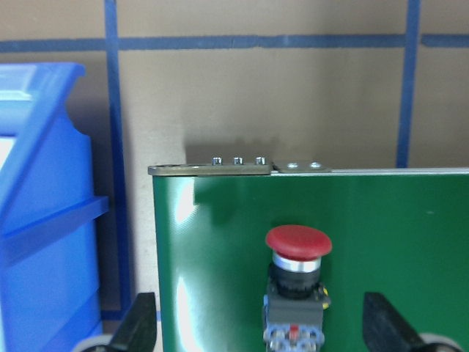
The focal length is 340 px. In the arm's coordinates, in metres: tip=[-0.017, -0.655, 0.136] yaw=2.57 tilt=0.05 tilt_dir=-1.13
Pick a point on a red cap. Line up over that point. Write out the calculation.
Red cap: at (295, 242)
Where the gripper would land: (260, 254)
Gap right in the image: about 0.022 m
Gap up in the image: about 0.010 m
Image right, in the arm's axes = (cos(yaw), sin(yaw)) = (cos(2.57), sin(2.57)) = (-0.841, 0.541)
Image up, in the arm's axes = (-sin(yaw), cos(yaw)) = (-0.541, -0.841)
Move = gap right * image right + gap up * image up = 0.022 * (-0.841, 0.541) + 0.010 * (-0.541, -0.841) = (-0.024, 0.003) m
Target = tip + move = (-0.017, -0.655) + (-0.024, 0.003) = (-0.041, -0.652) m
Length of the move = sqrt((-0.024)^2 + 0.003^2) = 0.024 m
Lined up already (within 0.02 m)? 0.024 >= 0.02, so no
